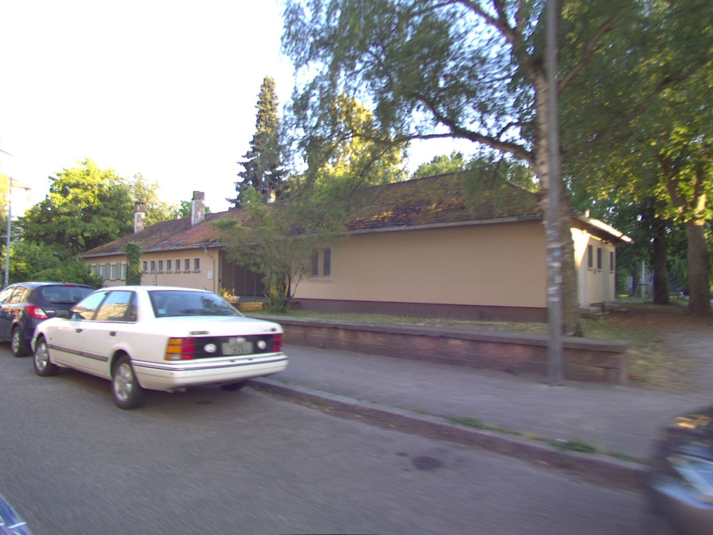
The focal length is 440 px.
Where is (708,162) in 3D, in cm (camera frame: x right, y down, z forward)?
(1071, -312, 1415)

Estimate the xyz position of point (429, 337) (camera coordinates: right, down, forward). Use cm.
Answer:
(124, 117, 769)

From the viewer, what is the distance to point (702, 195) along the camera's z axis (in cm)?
1715

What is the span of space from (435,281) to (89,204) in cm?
3988

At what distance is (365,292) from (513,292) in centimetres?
589

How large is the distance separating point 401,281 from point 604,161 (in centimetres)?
917

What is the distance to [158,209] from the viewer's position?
61395mm

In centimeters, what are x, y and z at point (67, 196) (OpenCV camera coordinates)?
(-3002, -715, 4464)

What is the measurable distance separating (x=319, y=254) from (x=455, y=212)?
644 cm

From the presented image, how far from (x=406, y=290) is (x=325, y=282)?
162 inches

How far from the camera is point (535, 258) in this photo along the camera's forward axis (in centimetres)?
1413

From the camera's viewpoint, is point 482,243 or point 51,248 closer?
point 482,243

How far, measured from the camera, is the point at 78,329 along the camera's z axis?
5628 millimetres

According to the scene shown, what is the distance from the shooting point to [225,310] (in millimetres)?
5778

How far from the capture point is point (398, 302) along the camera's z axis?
17.1 m

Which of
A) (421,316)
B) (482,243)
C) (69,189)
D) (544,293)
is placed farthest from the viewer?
(69,189)

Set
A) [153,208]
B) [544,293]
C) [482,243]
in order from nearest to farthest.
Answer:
[544,293], [482,243], [153,208]

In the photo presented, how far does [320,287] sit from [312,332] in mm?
10256

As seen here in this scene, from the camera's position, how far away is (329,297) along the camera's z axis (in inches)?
757

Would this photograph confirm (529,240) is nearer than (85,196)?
Yes

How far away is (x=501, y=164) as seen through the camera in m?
11.2

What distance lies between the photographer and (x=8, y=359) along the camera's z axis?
26.5 feet

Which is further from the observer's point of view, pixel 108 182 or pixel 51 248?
pixel 108 182
